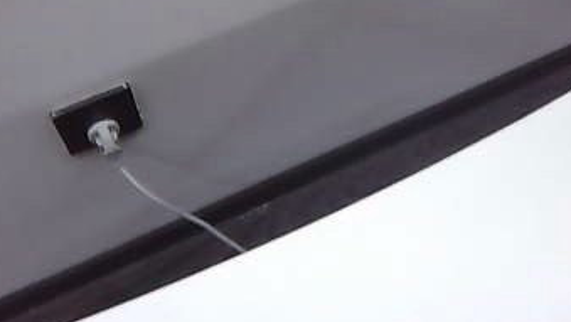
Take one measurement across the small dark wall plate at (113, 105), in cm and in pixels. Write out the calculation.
Real span ≈ 8.8 cm
Edge pixels: (60, 133), (137, 105)
Apparent span = √((137 − 60)² + (133 − 105)²) = 82 px
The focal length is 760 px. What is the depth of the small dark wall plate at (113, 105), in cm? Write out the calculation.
Depth = focal length × real span / apparent span = 760 × 8.8 / 82 = 81.6 cm
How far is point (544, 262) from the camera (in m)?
0.396
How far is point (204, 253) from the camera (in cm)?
108.6
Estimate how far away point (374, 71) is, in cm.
101.4
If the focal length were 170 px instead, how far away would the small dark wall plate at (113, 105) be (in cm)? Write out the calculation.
Depth = focal length × real span / apparent span = 170 × 8.8 / 82 = 18.2 cm
